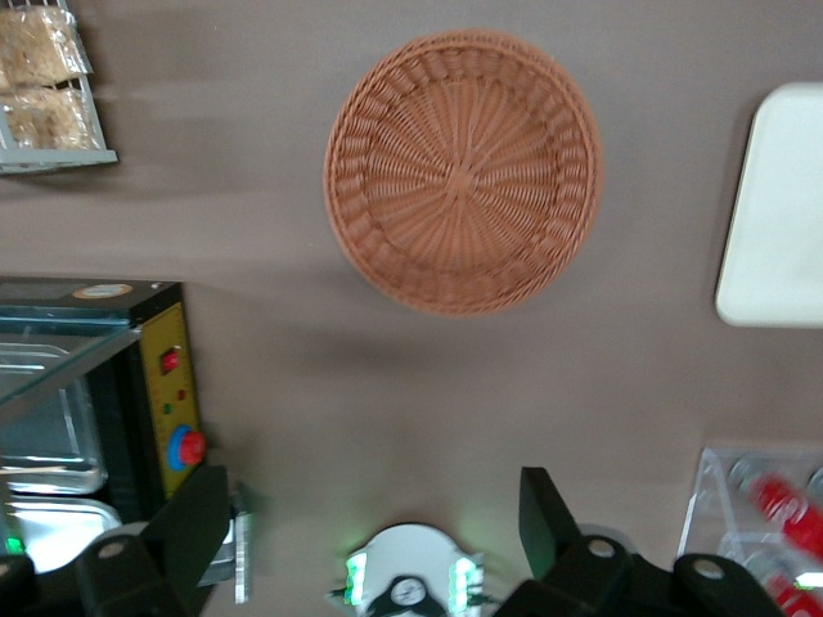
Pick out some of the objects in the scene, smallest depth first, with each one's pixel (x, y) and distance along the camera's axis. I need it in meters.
- gray wire rack: [53, 163]; 0.504 m
- packaged noodle: [43, 45]; 0.511 m
- packaged noodle: [41, 117]; 0.529 m
- round wicker basket: [463, 170]; 0.564 m
- white cutting board: [772, 274]; 0.596 m
- red bottle: [778, 500]; 0.598 m
- clear plastic bin: [52, 447]; 0.598 m
- clear plastic bin: [52, 531]; 0.623 m
- clear plastic bin: [719, 519]; 0.712 m

